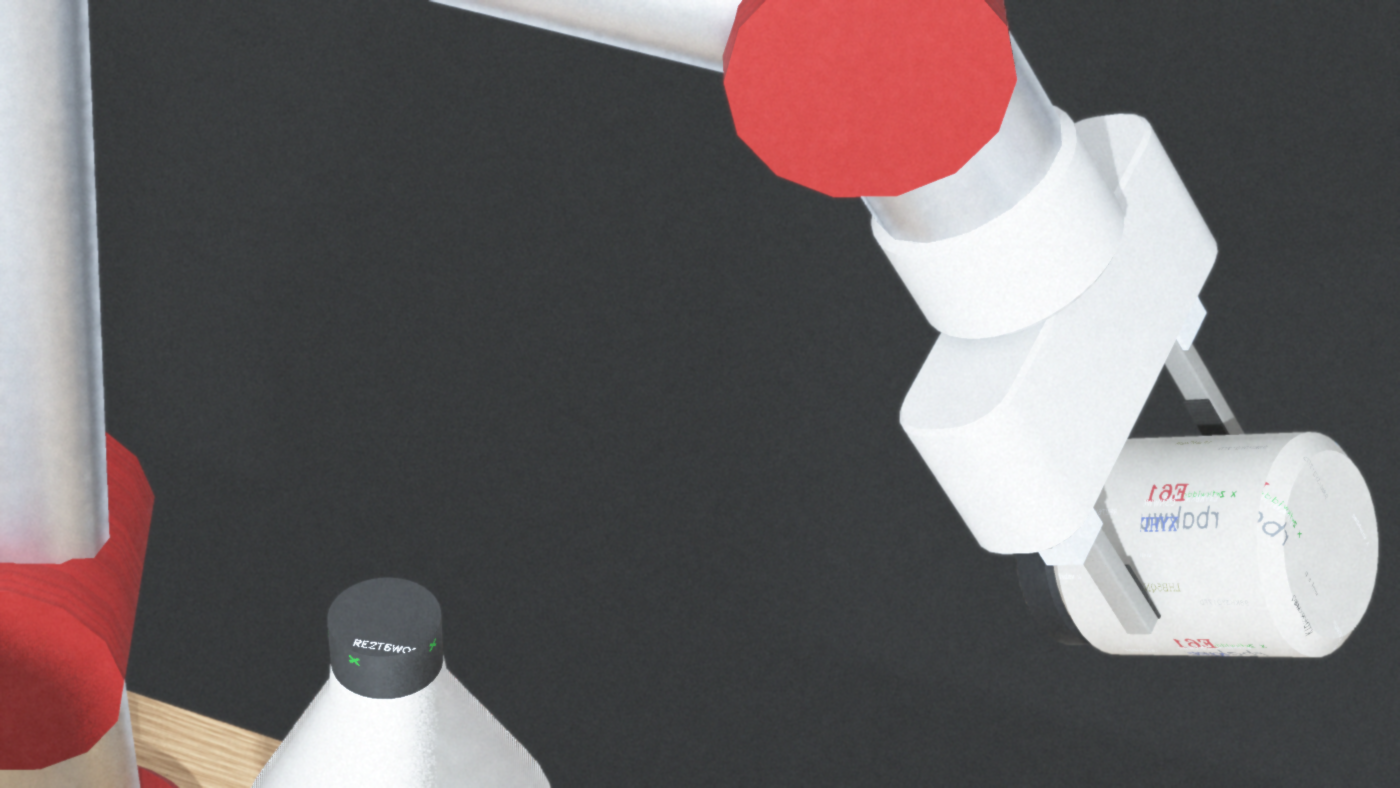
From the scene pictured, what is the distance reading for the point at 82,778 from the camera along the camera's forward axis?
1.082 m

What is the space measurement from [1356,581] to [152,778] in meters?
0.443

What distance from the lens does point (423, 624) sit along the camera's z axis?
844 mm

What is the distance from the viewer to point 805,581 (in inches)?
86.48

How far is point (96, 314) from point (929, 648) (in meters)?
1.229

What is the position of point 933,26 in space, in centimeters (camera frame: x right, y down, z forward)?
(6.5, -10.2, 88.8)

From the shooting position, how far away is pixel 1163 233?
1013 millimetres

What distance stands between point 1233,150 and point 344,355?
0.746 m

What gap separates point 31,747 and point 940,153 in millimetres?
364

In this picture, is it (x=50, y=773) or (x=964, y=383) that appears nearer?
(x=964, y=383)

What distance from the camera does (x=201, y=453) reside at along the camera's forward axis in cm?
229.0

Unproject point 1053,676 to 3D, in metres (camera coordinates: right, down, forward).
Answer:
(0.235, 0.187, 2.130)

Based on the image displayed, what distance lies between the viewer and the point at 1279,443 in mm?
1021

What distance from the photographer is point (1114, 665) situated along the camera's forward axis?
2138 millimetres

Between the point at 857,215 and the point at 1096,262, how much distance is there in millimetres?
1560

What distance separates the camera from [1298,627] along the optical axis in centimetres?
101.1

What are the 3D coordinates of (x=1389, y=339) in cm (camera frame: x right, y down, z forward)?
(51.7, -4.1, 240.8)

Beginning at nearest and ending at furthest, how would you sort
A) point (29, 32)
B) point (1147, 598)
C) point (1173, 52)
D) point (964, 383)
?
point (29, 32)
point (964, 383)
point (1147, 598)
point (1173, 52)

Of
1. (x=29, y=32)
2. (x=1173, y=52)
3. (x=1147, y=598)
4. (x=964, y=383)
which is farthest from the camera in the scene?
(x=1173, y=52)

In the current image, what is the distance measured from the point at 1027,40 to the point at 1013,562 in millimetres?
649

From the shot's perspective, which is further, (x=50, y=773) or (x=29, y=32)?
(x=50, y=773)

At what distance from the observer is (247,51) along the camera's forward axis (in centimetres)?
268.1
